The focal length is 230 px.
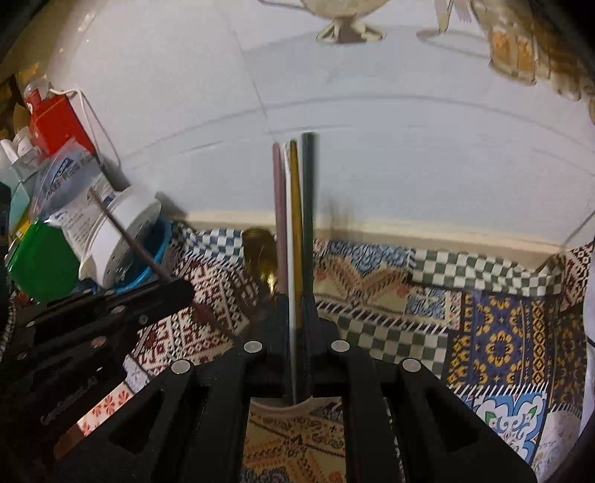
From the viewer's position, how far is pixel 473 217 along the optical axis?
20.5 centimetres

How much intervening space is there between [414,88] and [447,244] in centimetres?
18.7

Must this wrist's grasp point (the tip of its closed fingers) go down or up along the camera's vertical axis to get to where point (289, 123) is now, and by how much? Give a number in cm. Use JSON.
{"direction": "up", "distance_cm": 15.9}

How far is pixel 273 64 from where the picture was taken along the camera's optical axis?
160mm

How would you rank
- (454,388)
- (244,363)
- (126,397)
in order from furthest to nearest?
(126,397), (454,388), (244,363)

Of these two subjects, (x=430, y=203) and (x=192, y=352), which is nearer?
(x=430, y=203)

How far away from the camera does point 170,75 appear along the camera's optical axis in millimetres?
185

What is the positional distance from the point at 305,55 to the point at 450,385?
34.5 cm

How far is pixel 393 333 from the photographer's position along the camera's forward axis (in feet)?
0.725

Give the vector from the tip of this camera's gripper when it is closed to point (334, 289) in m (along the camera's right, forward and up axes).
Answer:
(0.052, 0.147, -0.018)

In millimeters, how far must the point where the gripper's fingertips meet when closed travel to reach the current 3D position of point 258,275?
46

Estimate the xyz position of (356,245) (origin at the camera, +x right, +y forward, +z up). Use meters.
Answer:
(0.084, 0.287, 0.001)

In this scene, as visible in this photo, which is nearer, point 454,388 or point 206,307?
point 454,388

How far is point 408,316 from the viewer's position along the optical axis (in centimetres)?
22.8

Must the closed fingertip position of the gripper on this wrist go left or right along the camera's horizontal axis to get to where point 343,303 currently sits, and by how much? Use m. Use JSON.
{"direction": "right", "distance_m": 0.061}

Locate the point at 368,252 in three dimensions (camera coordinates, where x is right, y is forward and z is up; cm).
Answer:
(9.8, 27.8, -0.9)

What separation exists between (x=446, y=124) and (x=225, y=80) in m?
0.216

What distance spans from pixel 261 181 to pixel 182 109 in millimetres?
142

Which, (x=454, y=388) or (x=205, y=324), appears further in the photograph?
(x=205, y=324)

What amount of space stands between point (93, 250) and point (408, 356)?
42.5 centimetres

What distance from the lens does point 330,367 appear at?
74 millimetres

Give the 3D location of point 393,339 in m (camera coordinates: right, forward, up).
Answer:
(0.112, 0.217, -0.102)

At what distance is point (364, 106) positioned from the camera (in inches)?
6.61

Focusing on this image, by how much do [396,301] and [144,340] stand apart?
38.1 centimetres

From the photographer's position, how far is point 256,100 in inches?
7.70

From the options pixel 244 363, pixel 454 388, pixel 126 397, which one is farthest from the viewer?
pixel 126 397

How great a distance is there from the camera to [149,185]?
0.377 m
